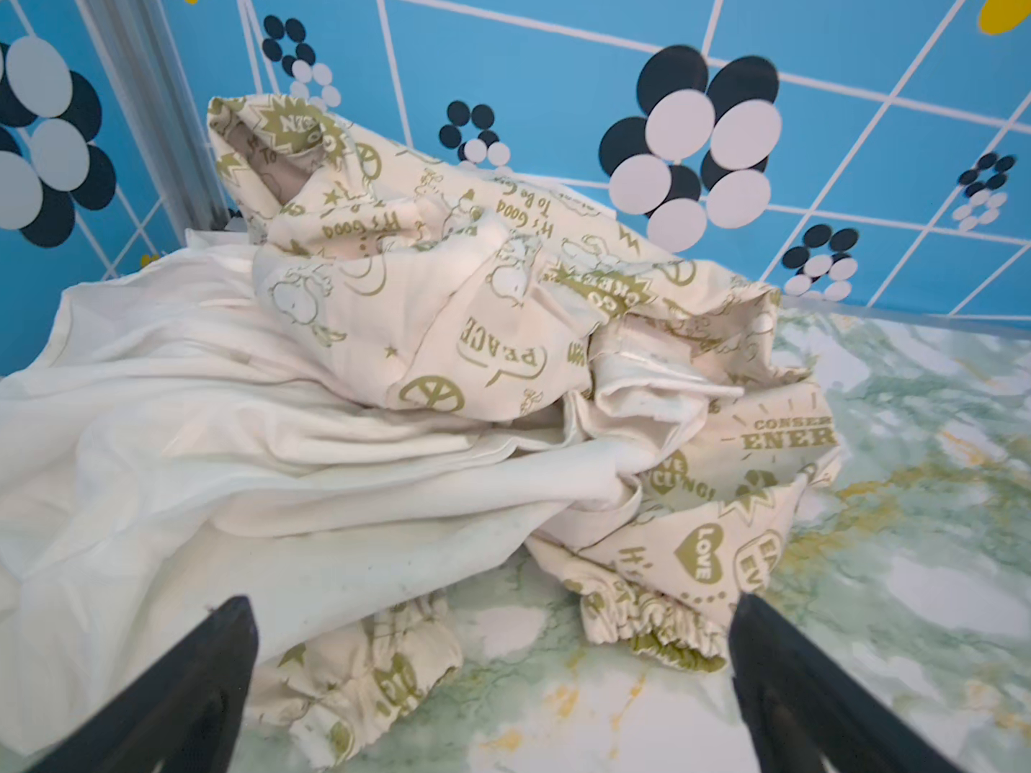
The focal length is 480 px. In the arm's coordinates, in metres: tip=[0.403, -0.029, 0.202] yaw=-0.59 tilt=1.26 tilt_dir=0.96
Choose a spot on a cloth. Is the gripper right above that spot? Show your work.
Cloth: at (304, 419)
Where the gripper would land: (450, 765)
Offset right in the picture: about -0.077 m
Offset up in the picture: about 0.107 m
Picture right, in the arm's axes = (cos(yaw), sin(yaw)) = (cos(-0.59), sin(-0.59)) = (0.831, -0.556)
Picture up, in the arm's axes = (-sin(yaw), cos(yaw)) = (0.556, 0.831)
Move = offset right * picture right + offset up * picture up = -0.077 * (0.831, -0.556) + 0.107 * (0.556, 0.831) = (-0.004, 0.132) m
Target = tip + move = (0.403, -0.029) + (-0.004, 0.132) = (0.399, 0.103) m
Distance to move = sqrt((-0.004)^2 + 0.132^2) = 0.132 m
Lined up (within 0.02 m)? 0.132 >= 0.02, so no
